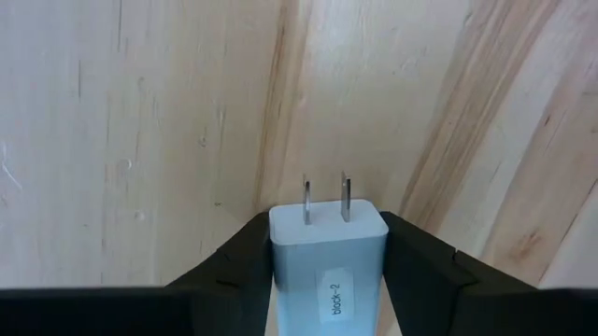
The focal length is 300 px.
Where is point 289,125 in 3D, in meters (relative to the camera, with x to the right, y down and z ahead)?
(-0.004, -0.014, 0.092)

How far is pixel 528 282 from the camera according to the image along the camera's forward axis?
5.44 inches

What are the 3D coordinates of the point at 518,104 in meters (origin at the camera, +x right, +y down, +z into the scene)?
(0.073, -0.022, 0.101)

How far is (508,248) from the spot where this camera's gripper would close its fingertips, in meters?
0.08

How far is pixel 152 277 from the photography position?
0.346ft

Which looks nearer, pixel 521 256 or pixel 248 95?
pixel 248 95

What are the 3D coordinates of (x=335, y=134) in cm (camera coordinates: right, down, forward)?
(1.1, -1.1, 9.5)

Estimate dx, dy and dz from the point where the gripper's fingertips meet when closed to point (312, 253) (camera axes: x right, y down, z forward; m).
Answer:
(-0.007, 0.004, -0.026)

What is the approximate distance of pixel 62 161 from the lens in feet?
0.28

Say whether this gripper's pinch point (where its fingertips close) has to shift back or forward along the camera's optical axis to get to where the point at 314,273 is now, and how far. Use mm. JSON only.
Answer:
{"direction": "back", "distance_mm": 24}

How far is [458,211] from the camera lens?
115 mm

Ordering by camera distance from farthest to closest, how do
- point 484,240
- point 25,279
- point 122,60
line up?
point 484,240, point 25,279, point 122,60

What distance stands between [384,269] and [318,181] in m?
0.04

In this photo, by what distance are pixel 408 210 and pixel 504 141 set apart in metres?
0.04

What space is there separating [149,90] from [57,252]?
6.2cm

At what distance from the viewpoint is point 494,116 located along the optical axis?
0.10 metres

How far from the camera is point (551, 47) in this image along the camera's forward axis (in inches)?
3.72

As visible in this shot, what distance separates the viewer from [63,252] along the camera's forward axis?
9.6cm

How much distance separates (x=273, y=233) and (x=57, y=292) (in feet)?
0.19

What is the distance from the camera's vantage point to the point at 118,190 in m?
0.09

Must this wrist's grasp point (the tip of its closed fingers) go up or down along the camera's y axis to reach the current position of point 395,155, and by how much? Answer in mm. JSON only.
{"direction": "up", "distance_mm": 24}

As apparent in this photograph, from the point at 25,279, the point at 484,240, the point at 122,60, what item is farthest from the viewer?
the point at 484,240

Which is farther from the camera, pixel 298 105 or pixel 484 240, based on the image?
pixel 484 240

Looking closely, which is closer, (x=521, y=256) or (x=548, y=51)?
(x=548, y=51)

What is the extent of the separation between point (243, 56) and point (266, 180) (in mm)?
38

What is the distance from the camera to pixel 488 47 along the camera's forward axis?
91 mm
